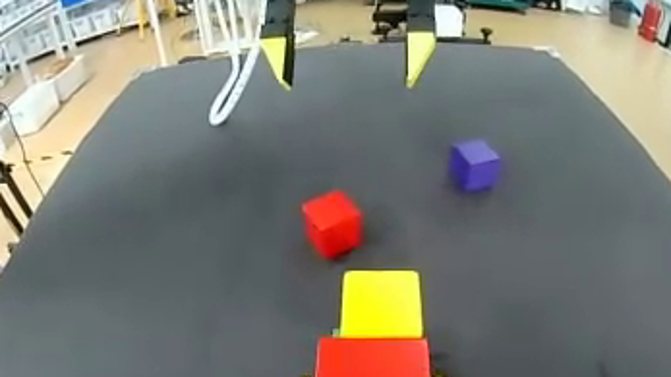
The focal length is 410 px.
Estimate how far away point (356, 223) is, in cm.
27.9
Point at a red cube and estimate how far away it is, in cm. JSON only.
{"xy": [333, 219], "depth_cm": 27.1}
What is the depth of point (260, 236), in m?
0.297
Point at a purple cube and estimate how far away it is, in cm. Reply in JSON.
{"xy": [472, 163], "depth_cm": 31.8}
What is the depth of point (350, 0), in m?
3.481
